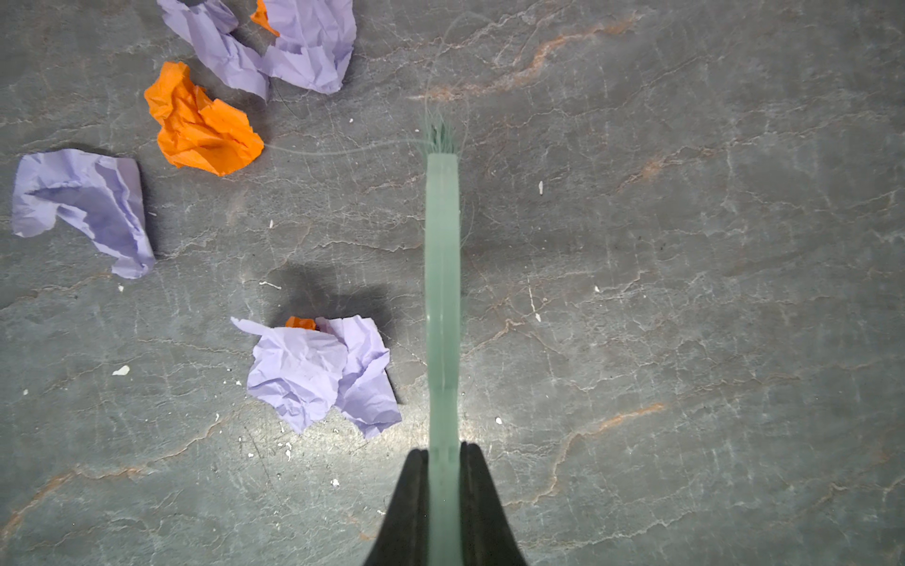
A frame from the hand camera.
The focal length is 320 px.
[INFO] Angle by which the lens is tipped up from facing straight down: 5 deg
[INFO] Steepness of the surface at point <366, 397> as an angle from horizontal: 22 deg
